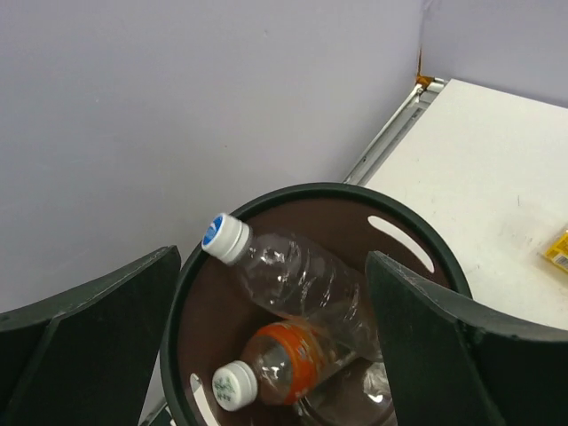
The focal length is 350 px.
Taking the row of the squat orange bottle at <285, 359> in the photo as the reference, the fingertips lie above it.
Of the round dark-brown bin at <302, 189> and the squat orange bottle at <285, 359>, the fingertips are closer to the round dark-brown bin.
